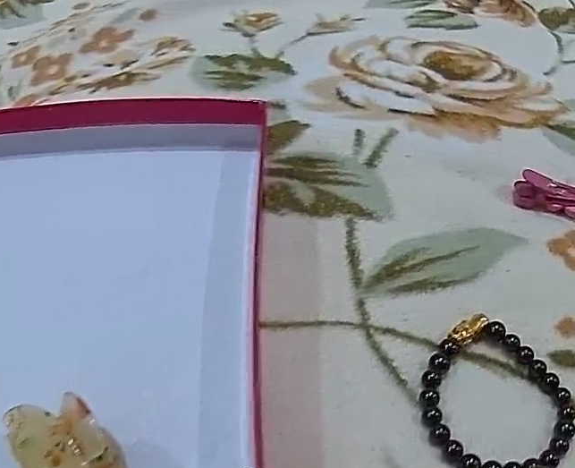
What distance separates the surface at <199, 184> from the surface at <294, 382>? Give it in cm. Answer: about 11.4 cm
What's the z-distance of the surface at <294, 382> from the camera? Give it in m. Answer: about 0.195 m
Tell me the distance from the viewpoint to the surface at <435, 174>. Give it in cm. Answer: about 27.3 cm
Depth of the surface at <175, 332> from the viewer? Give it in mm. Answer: about 209 mm
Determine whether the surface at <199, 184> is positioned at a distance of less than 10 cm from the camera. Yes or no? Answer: no
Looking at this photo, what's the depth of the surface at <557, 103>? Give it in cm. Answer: about 32.0 cm
